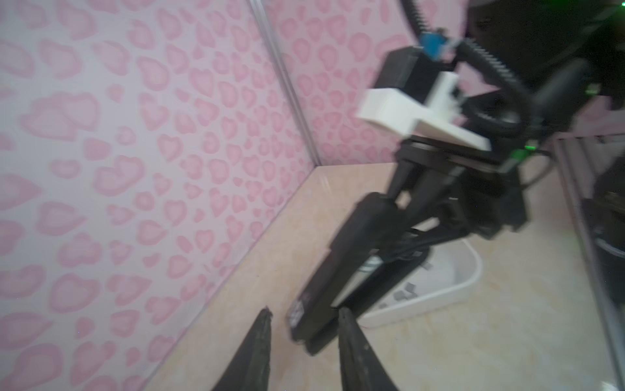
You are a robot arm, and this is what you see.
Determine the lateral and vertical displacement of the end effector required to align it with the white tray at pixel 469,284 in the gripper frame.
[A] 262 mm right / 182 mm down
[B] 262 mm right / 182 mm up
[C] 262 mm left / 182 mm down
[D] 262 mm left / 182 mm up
A
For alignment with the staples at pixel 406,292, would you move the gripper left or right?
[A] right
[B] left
A
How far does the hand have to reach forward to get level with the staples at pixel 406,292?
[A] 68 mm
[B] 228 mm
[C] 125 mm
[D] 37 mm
B
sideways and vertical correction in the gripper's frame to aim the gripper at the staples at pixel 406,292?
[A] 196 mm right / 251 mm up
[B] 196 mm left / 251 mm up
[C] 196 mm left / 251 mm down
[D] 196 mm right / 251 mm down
D
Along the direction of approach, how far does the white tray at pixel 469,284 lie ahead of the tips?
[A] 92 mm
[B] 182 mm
B
